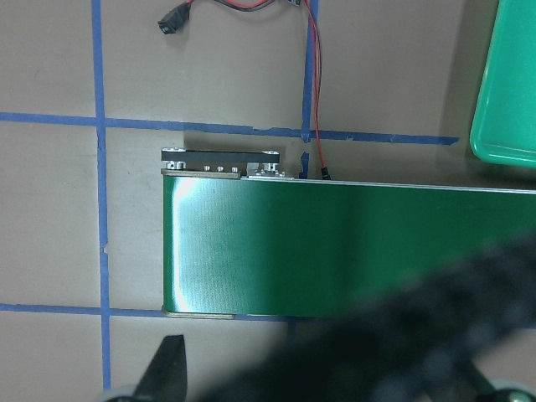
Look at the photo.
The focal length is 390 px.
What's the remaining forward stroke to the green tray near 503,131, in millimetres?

Approx. 320 millimetres.

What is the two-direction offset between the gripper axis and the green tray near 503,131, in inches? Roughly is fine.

Move 11 inches to the right and 4 inches up.

